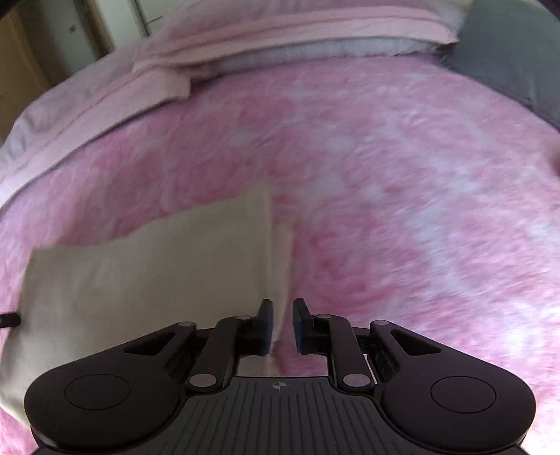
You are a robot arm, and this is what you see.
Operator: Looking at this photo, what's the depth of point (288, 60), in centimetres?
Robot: Approximately 49.7 centimetres
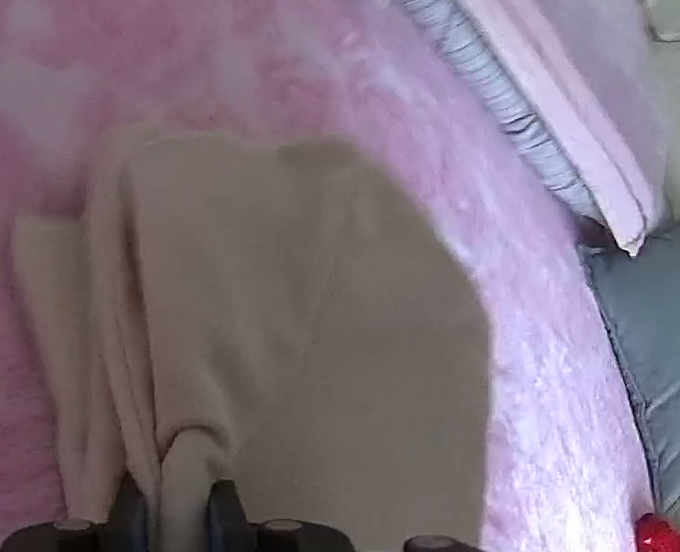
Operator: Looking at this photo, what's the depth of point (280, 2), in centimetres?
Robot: Approximately 44.8 centimetres
